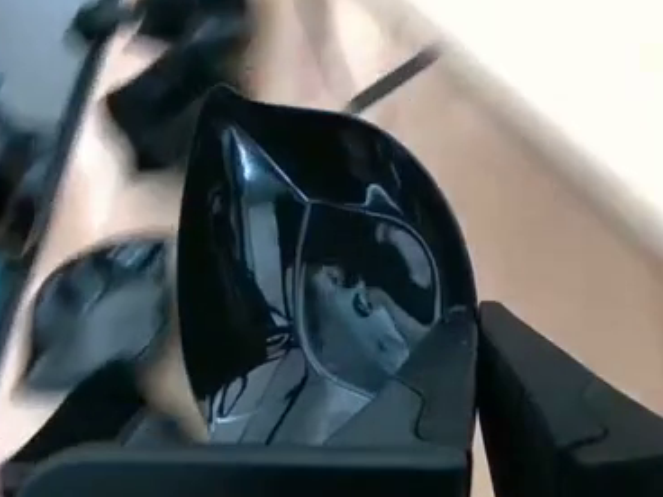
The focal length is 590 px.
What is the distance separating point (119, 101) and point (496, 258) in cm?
26.8

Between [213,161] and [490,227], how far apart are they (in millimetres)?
224

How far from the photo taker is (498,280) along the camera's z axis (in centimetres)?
30.5

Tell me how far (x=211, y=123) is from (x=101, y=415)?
256 mm

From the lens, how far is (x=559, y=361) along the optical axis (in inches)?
3.00

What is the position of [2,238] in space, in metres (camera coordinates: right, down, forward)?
(-0.201, -0.007, 0.389)

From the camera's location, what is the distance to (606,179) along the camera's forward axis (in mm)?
309

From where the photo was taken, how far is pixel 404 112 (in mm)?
371

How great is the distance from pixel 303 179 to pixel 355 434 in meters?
0.067

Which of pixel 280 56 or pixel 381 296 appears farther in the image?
pixel 280 56

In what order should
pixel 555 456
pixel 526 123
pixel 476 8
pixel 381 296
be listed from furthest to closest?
pixel 476 8 > pixel 526 123 > pixel 381 296 > pixel 555 456

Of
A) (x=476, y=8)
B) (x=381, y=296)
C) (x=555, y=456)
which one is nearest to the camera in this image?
(x=555, y=456)

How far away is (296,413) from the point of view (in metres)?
0.117

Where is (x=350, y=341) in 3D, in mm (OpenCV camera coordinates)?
(4, 18, 115)

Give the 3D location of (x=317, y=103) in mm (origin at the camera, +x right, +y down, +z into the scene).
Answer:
(-8, -98, 396)

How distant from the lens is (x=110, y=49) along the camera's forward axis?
48.6 centimetres

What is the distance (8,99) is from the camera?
0.487 metres

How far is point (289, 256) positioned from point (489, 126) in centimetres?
26.1

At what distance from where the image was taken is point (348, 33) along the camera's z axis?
16.43 inches

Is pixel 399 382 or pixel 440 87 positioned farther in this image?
pixel 440 87

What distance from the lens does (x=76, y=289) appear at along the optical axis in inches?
14.30

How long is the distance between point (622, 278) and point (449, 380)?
0.251 m

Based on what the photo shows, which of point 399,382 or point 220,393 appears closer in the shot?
point 399,382
